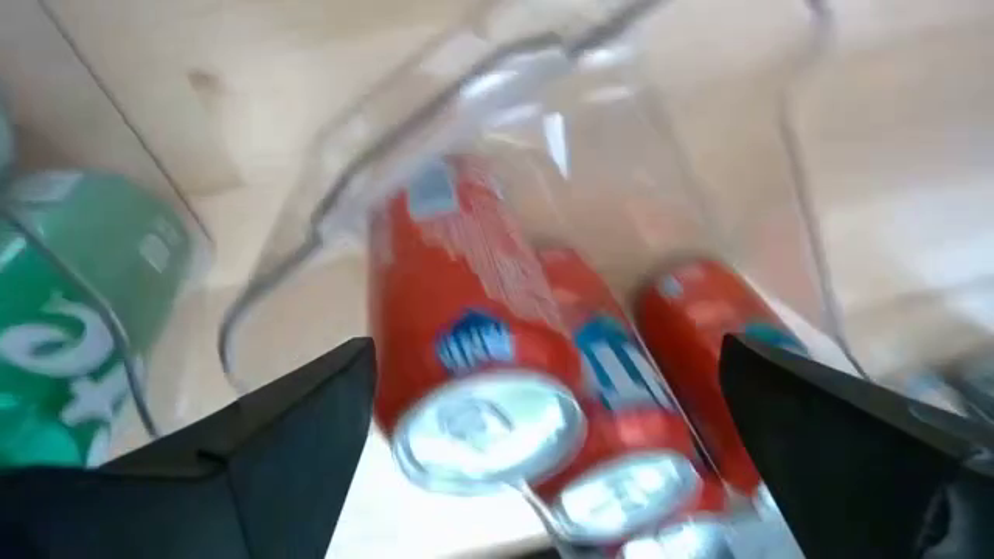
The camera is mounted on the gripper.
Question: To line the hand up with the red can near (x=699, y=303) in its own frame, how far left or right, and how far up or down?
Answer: Right 0.100 metres / down 0.052 metres.

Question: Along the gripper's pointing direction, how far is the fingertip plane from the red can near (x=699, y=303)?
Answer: 0.156 metres.

